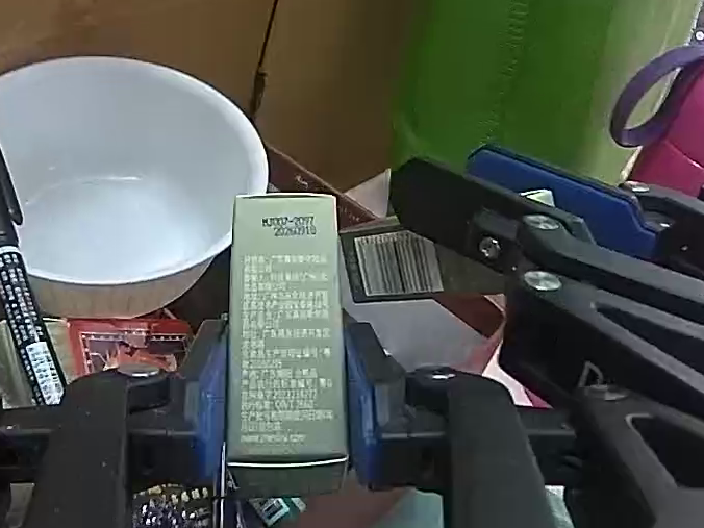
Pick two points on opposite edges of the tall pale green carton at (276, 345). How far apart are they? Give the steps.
Actual size ~ 1.8 cm
Edges: (229, 345), (343, 345)
Apparent size = 343 - 229 = 114 px
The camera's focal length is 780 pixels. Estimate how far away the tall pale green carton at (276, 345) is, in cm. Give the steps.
Distance from the camera = focal length * actual size / apparent size = 780 * 1.8 / 114 = 12.3 cm
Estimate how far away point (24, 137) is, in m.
0.269
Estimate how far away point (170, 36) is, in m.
0.345
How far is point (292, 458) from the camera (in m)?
0.110
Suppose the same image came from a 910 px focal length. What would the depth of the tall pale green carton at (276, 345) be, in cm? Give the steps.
Distance from the camera = focal length * actual size / apparent size = 910 * 1.8 / 114 = 14.4 cm
